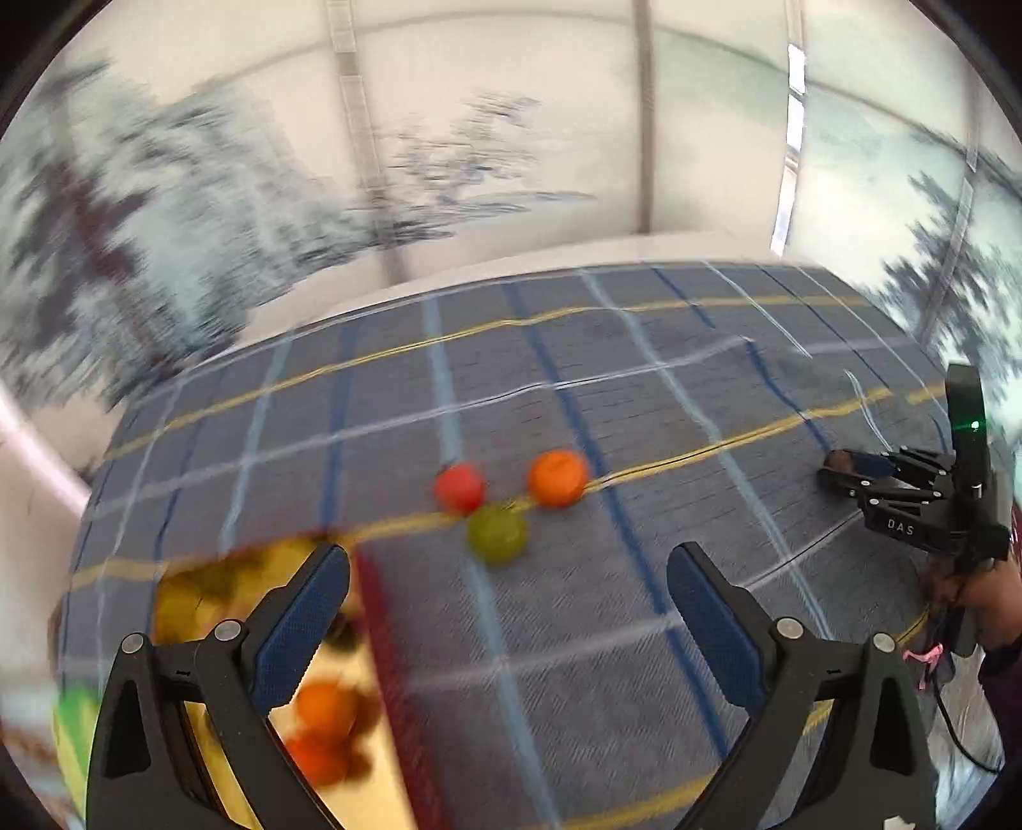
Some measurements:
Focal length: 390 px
> Please state how far the red fruit @ [458, 489] has to travel left/right, up/down and forward/back, in directions relative to the camera, to get to the green fruit @ [497, 534].
Right by 2.6 centimeters; down by 2.2 centimeters; back by 2.9 centimeters
> Quick check: is the orange fruit @ [557, 477] narrow enough for fingers that open to 6 centimeters? (yes/no)
Yes
> Is the green fruit @ [497, 534] narrow enough to fit in the gripper, which opens to 2 centimeters? (yes/no)
No
> How far should the orange fruit @ [557, 477] move left/right, up/down and forward/back, in the camera's frame, to reach where the red fruit @ [458, 489] is?
Left by 6.4 centimeters; down by 0.8 centimeters; forward by 0.4 centimeters
